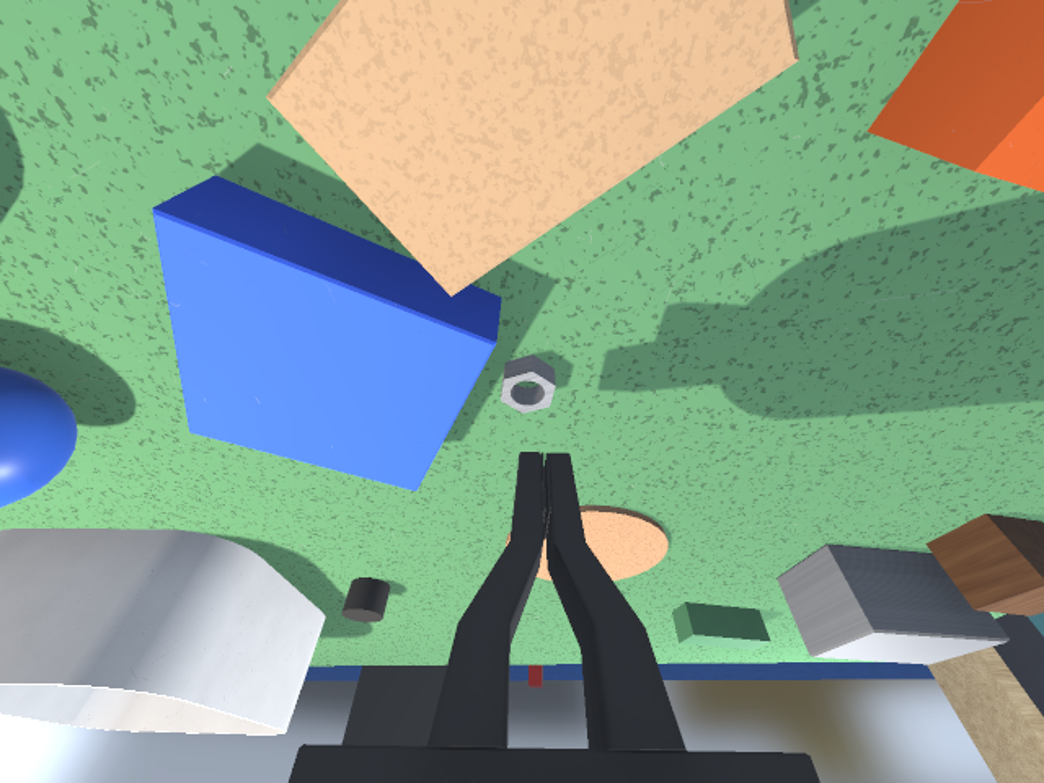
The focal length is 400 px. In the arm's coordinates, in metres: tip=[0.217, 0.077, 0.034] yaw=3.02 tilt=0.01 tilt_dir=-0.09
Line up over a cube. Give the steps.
Cube: pixel (995, 563)
Spot straight below the gripper: (541, 401)
Offset right in the picture ~ 0.249 m
Offset up in the picture ~ -0.094 m
Picture right, in the arm's axes = (cos(yaw), sin(yaw)) = (cos(3.02), sin(3.02)) = (-0.993, 0.121)
Picture up, in the arm's axes = (-sin(yaw), cos(yaw)) = (-0.121, -0.993)
Move = offset right * picture right + offset up * picture up = 0.249 * (-0.993, 0.121) + (-0.094) * (-0.121, -0.993) = (-0.236, 0.123) m
Target = tip + move = (0.217, 0.077) + (-0.236, 0.123) = (-0.019, 0.200) m
Length of the move = sqrt((-0.236)**2 + 0.123**2) = 0.266 m
Lined up to begin with (within 0.02 m)? 0.266 >= 0.02, so no
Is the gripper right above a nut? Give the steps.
Nut: pixel (524, 393)
Spot straight below the gripper: (541, 401)
Offset right in the picture ~ -0.007 m
Offset up in the picture ~ -0.003 m
Picture right, in the arm's axes = (cos(yaw), sin(yaw)) = (cos(3.02), sin(3.02)) = (-0.993, 0.121)
Picture up, in the arm's axes = (-sin(yaw), cos(yaw)) = (-0.121, -0.993)
Move = offset right * picture right + offset up * picture up = -0.007 * (-0.993, 0.121) + (-0.003) * (-0.121, -0.993) = (0.007, 0.002) m
Target = tip + move = (0.217, 0.077) + (0.007, 0.002) = (0.224, 0.079) m
Length of the move = sqrt(0.007**2 + 0.002**2) = 0.007 m
Lined up (within 0.02 m)? 0.007 < 0.02, so yes
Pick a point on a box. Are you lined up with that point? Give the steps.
Box: pixel (315, 336)
Spot straight below the gripper: (541, 401)
Offset right in the picture ~ -0.068 m
Offset up in the picture ~ 0.038 m
Picture right, in the arm's axes = (cos(yaw), sin(yaw)) = (cos(3.02), sin(3.02)) = (-0.993, 0.121)
Picture up, in the arm's axes = (-sin(yaw), cos(yaw)) = (-0.121, -0.993)
Move = offset right * picture right + offset up * picture up = -0.068 * (-0.993, 0.121) + 0.038 * (-0.121, -0.993) = (0.063, -0.046) m
Target = tip + move = (0.217, 0.077) + (0.063, -0.046) = (0.280, 0.031) m
Length of the move = sqrt(0.063**2 + (-0.046)**2) = 0.078 m
Lined up (within 0.02 m)? 0.078 >= 0.02, so no
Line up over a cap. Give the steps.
Cap: pixel (366, 601)
Spot straight below the gripper: (541, 401)
Offset right in the picture ~ -0.113 m
Offset up in the picture ~ -0.208 m
Picture right, in the arm's axes = (cos(yaw), sin(yaw)) = (cos(3.02), sin(3.02)) = (-0.993, 0.121)
Picture up, in the arm's axes = (-sin(yaw), cos(yaw)) = (-0.121, -0.993)
Move = offset right * picture right + offset up * picture up = -0.113 * (-0.993, 0.121) + (-0.208) * (-0.121, -0.993) = (0.137, 0.193) m
Target = tip + move = (0.217, 0.077) + (0.137, 0.193) = (0.354, 0.270) m
Length of the move = sqrt(0.137**2 + 0.193**2) = 0.237 m
Lined up to begin with (within 0.02 m)? 0.237 >= 0.02, so no
